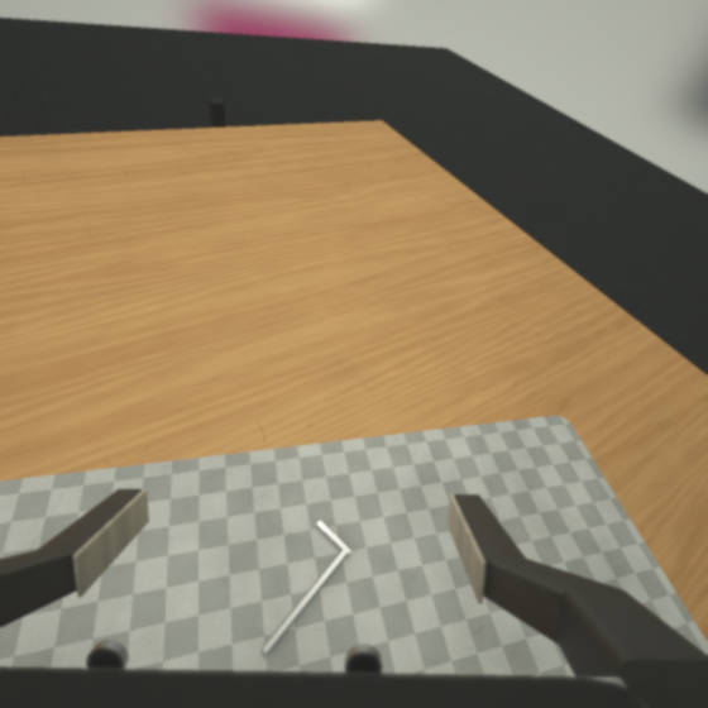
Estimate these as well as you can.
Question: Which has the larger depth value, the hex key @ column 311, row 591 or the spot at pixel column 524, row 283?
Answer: The spot at pixel column 524, row 283.

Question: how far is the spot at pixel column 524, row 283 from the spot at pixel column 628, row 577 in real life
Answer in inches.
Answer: 9.4 inches.

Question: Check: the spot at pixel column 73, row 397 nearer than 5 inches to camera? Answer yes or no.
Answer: No.

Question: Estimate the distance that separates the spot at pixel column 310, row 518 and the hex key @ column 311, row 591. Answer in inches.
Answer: 1.3 inches.

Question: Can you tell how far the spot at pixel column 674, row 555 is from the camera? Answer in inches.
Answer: 8.9 inches.

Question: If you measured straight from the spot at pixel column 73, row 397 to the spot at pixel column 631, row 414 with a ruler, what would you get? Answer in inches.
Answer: 13.9 inches.

